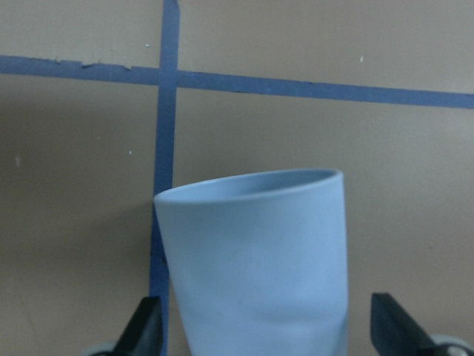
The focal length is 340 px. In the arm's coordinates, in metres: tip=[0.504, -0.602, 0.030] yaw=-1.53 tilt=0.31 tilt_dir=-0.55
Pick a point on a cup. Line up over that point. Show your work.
Cup: pixel (255, 260)
Where the gripper would land: (264, 303)
Error right in the picture ≈ -0.005 m
Error up in the picture ≈ 0.020 m
Picture right, in the arm's axes = (cos(yaw), sin(yaw)) = (cos(-1.53), sin(-1.53)) = (0.041, -0.999)
Picture up, in the arm's axes = (-sin(yaw), cos(yaw)) = (0.999, 0.041)
Move = error right × picture right + error up × picture up = -0.005 × (0.041, -0.999) + 0.020 × (0.999, 0.041) = (0.020, 0.006) m
Target = tip + move = (0.504, -0.602) + (0.020, 0.006) = (0.524, -0.596) m
Length of the move = √(0.020² + 0.006²) = 0.021 m
Lined up already (within 0.02 m)? 0.021 ≥ 0.02, so no
